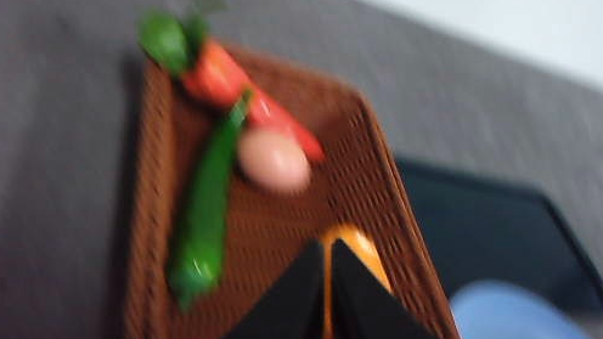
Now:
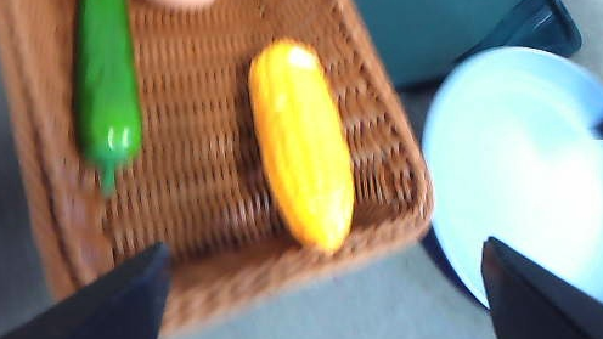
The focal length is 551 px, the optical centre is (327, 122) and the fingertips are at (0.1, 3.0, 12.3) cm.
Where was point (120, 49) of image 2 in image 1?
[219, 203]
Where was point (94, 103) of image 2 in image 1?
[190, 235]
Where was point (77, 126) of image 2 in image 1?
[170, 254]
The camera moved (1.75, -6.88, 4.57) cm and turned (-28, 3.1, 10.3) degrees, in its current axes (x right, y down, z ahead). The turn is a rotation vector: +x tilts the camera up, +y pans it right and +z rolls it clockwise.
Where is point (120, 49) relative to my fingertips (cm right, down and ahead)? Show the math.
In image 1: (219, 203)
Lens distortion: small
Without the rotation = (219, 203) rotated by (28, -3.1, -10.3) degrees = (174, -51)
Parallax in y = -51 - 49 = -100 px
Pixels from centre = -51 - 122 = -173 px
Depth = (focal length * move down - pixels from centre * move ahead) / parallax = (551 * (-6.88) - (-173) * 4.57) / (-100) = (-3790.88 - (-790.61)) / (-100) = -3000.27 / (-100) = 30.0 cm
Right of the camera = (x - centre x) * depth / focal length = (120 - 327) * 30.0 / 551 = -11.3 cm
Down from the camera = (y - centre y) * depth / focal length = (49 - 122) * 30.0 / 551 = -4.0 cm
Offset = (right, down, depth) - fingertips = (-11.3, -4.0, 30.0) - (0.1, 3.0, 12.3) = (-11.4, -7.0, 17.7) cm
Between the fingers? no
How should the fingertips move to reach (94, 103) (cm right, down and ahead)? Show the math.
In image 1: (190, 235)
Lens distortion: small
Without the rotation = (190, 235) rotated by (28, -3.1, -10.3) degrees = (154, -12)
Parallax in y = -12 - 103 = -115 px
Pixels from centre = -12 - 122 = -134 px
Depth = (focal length * move down - pixels from centre * move ahead) / parallax = (551 * (-6.88) - (-134) * 4.57) / (-115) = (-3790.88 - (-612.38)) / (-115) = -3178.5 / (-115) = 27.6 cm
Right of the camera = (x - centre x) * depth / focal length = (94 - 327) * 27.6 / 551 = -11.7 cm
Down from the camera = (y - centre y) * depth / focal length = (103 - 122) * 27.6 / 551 = -1.0 cm
Offset = (right, down, depth) - fingertips = (-11.7, -1.0, 27.6) - (0.1, 3.0, 12.3) = (-11.8, -4.0, 15.3) cm
Between the fingers? no
